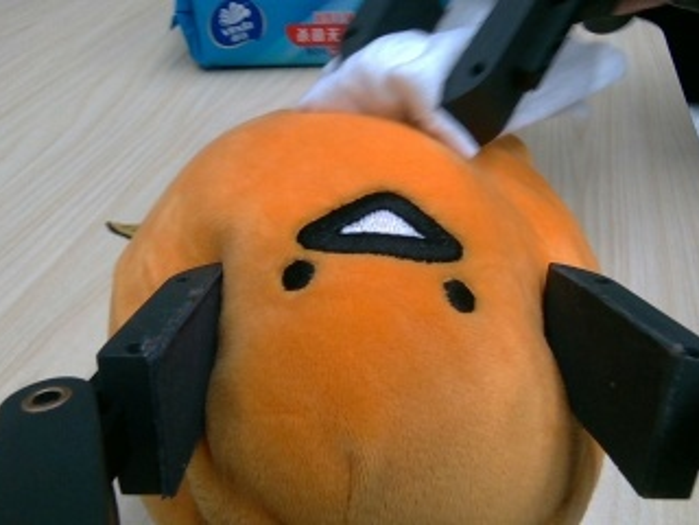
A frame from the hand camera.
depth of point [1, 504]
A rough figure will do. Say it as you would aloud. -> forty-three millimetres
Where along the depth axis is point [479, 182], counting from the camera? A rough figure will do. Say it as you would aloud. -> ninety-two millimetres
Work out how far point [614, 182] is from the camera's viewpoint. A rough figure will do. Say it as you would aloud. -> two hundred forty-seven millimetres
